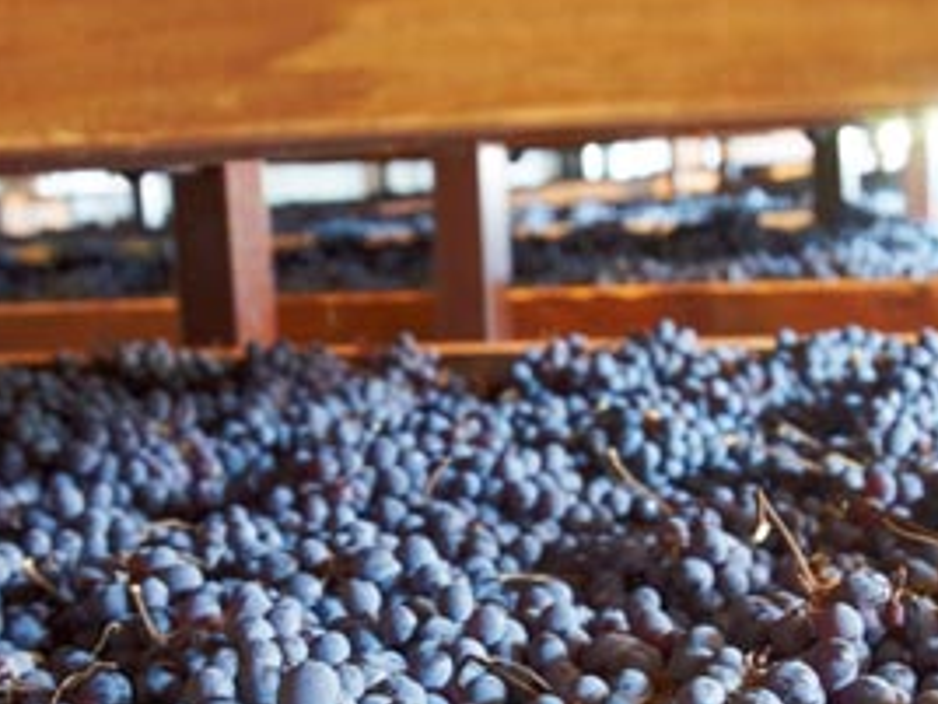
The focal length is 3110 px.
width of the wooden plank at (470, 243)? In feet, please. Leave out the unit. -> 0.2
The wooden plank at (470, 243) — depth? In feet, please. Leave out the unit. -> 7.4
